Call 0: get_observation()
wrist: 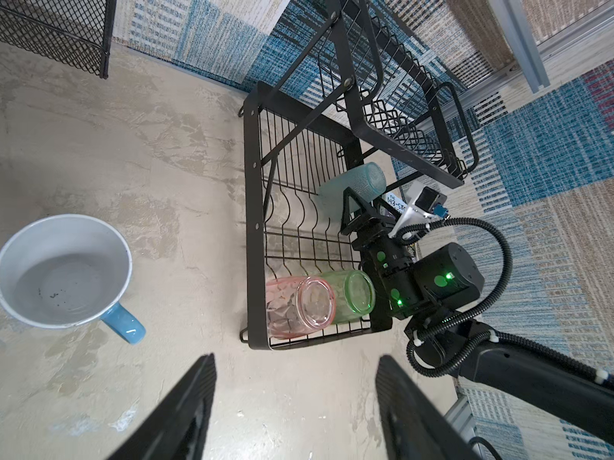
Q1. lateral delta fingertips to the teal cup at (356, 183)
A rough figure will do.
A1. 11 cm to the right, approximately.

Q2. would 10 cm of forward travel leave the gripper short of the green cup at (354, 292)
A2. Yes

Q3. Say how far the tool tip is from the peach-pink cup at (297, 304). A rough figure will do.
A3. I'd put it at 22 cm.

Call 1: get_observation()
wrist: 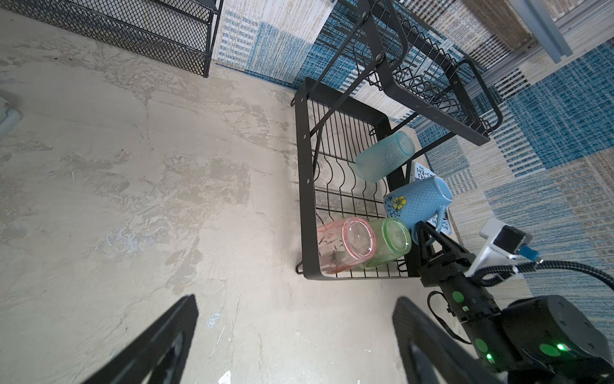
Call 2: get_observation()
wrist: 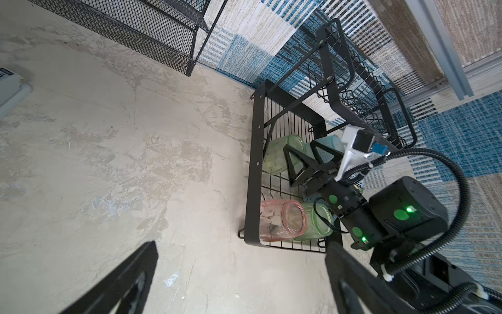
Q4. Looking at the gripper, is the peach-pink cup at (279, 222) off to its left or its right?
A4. The answer is right.

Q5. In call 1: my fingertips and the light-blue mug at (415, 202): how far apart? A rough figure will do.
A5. About 40 cm straight-line.

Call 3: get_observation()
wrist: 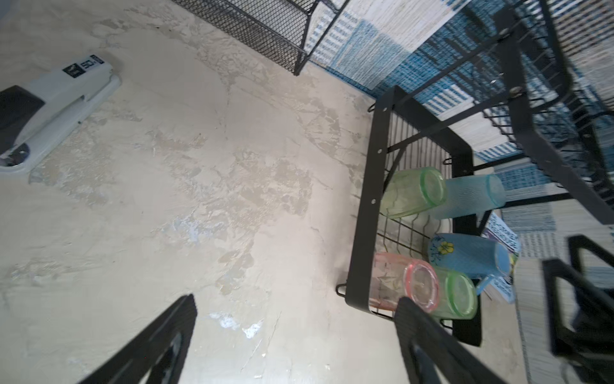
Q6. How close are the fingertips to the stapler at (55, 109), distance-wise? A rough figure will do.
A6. roughly 31 cm

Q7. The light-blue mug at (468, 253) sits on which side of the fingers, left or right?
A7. My answer: right.

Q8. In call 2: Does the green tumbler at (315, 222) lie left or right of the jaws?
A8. It's right for the green tumbler at (315, 222).

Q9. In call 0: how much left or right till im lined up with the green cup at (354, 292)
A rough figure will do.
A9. 8 cm to the right.

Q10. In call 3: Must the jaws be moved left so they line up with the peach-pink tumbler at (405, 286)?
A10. No

